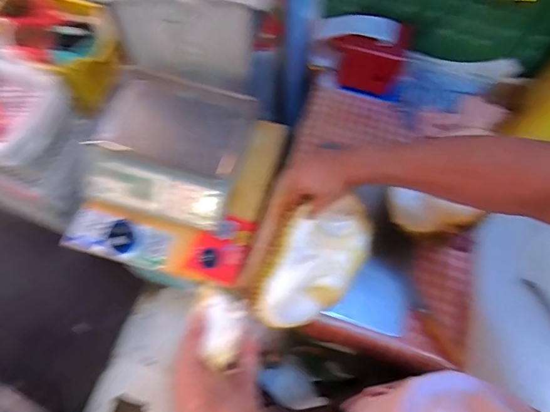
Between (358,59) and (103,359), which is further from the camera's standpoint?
(103,359)

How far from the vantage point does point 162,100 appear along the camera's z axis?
100.3 centimetres

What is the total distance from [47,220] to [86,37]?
2.296 ft

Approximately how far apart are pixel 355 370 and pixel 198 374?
2.379 feet

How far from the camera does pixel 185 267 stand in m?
0.815

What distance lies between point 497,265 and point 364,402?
37.0 centimetres

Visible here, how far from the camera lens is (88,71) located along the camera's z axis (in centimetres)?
106.7

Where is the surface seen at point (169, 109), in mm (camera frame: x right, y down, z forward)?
(-301, -274, 1021)

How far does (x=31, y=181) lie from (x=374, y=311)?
1.116 metres

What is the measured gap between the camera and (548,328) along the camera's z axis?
60.3 cm

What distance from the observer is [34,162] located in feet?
3.721

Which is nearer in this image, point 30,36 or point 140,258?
point 140,258

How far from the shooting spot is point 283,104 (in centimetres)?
105.6

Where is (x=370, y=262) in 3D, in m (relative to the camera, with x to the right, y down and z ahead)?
(0.167, 0.098, 0.627)

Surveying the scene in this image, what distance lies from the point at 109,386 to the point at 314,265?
1.130 meters

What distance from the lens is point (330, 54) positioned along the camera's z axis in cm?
81.5

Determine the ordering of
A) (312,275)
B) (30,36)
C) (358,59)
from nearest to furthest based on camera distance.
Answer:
(312,275)
(358,59)
(30,36)

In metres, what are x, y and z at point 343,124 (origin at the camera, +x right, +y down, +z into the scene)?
(0.154, -0.184, 0.807)

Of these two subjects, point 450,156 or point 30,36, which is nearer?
point 450,156

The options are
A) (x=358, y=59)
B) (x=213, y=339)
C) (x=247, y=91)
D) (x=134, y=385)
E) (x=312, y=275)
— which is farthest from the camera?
(x=134, y=385)

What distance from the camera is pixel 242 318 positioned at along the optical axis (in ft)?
1.276

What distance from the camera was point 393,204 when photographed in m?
0.610

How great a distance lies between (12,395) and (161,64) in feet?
3.492
